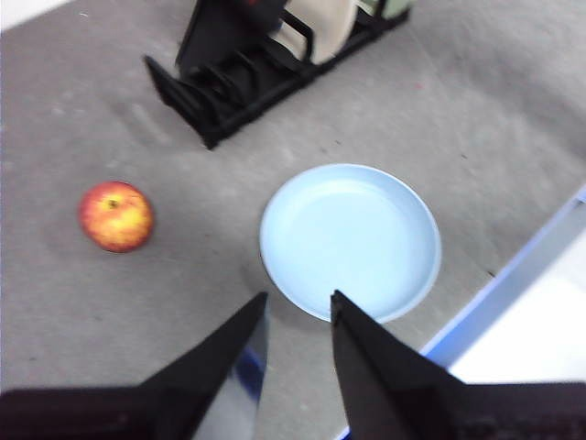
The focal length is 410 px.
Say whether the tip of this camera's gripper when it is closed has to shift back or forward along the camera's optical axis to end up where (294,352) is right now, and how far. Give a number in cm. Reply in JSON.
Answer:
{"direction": "forward", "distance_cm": 30.6}

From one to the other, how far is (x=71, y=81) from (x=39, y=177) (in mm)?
176

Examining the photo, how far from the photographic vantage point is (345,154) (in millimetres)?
550

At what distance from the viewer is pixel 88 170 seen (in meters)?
0.549

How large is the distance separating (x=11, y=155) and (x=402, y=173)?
52.1 centimetres

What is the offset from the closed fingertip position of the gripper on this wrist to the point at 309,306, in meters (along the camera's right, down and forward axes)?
(0.010, 0.062, 0.317)

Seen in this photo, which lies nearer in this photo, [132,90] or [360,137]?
[360,137]

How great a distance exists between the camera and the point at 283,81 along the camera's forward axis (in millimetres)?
588

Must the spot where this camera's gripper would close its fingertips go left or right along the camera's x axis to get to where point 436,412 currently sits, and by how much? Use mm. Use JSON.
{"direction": "right", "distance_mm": 17}

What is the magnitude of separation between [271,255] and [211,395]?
1.283 feet

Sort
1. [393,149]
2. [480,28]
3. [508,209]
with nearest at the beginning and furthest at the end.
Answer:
[508,209]
[393,149]
[480,28]

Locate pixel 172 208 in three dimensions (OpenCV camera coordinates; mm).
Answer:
(-158, -15, 517)

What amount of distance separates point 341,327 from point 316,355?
0.336 metres

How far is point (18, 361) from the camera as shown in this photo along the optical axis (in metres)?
0.431

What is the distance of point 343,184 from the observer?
0.516 m

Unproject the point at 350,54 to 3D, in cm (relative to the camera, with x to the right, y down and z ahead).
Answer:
(7.6, -25.2, 63.4)

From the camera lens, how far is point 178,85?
1.815 ft

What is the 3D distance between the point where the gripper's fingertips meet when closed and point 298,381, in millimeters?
321

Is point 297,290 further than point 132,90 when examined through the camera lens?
No

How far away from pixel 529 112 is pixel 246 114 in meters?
0.388

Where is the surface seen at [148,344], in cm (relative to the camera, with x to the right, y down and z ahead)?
(-15.8, 13.0, 43.7)

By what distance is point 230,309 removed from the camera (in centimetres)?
45.3

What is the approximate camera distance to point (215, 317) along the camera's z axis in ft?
1.474

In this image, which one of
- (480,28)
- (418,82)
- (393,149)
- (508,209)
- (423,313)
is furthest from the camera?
(480,28)

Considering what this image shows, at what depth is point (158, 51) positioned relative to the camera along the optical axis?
0.655 meters

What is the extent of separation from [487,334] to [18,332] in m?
0.496
